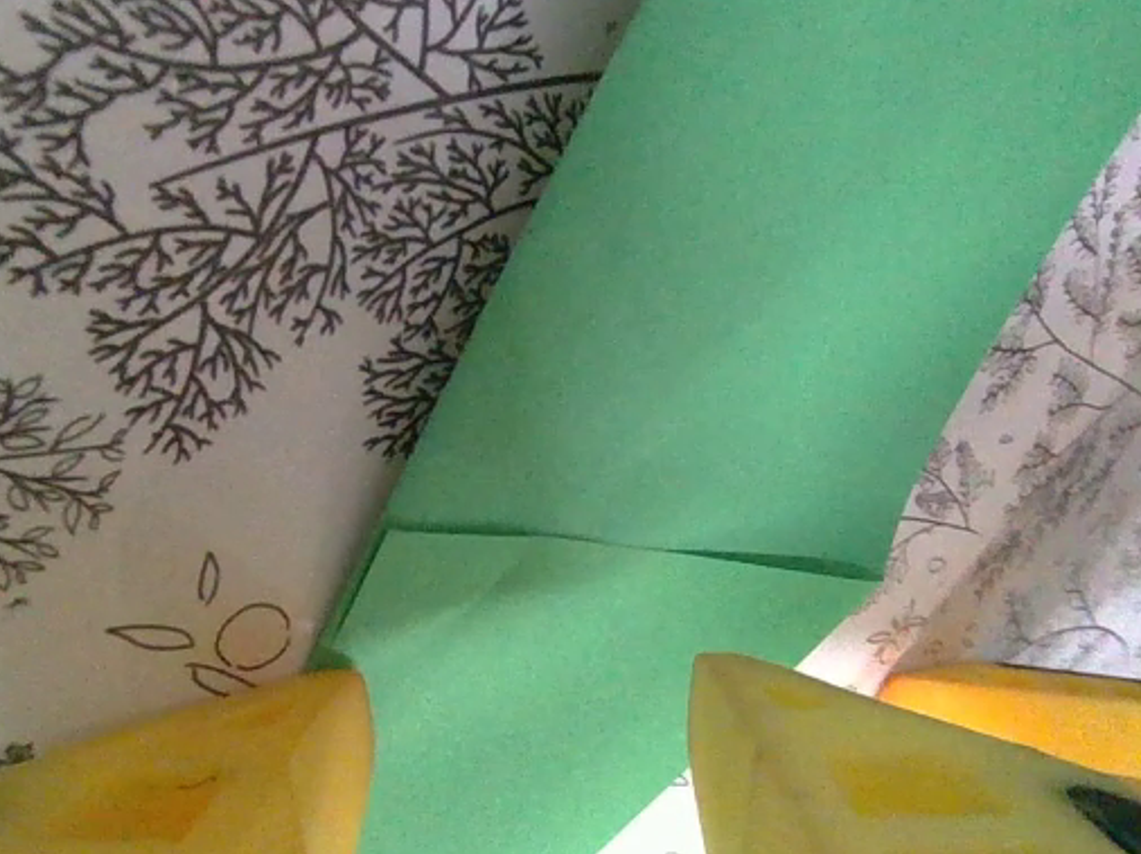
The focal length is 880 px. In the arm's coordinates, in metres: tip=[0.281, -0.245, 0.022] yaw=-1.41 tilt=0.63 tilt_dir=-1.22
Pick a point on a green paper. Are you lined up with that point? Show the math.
Green paper: at (524, 663)
Where the gripper would land if lowered straight down: (483, 669)
Error right in the picture ~ 0.005 m
Error up in the picture ~ -0.001 m
Picture right, in the arm's axes = (cos(yaw), sin(yaw)) = (cos(-1.41), sin(-1.41)) = (0.160, -0.987)
Picture up, in the arm's axes = (-sin(yaw), cos(yaw)) = (0.987, 0.160)
Move = error right * picture right + error up * picture up = 0.005 * (0.160, -0.987) + (-0.001) * (0.987, 0.160) = (0.000, -0.005) m
New position = tip + move = (0.281, -0.245) + (0.000, -0.005) = (0.281, -0.250) m
Distance to move = sqrt(0.000**2 + (-0.005)**2) = 0.005 m
Lined up (within 0.02 m)? 0.005 < 0.02, so yes
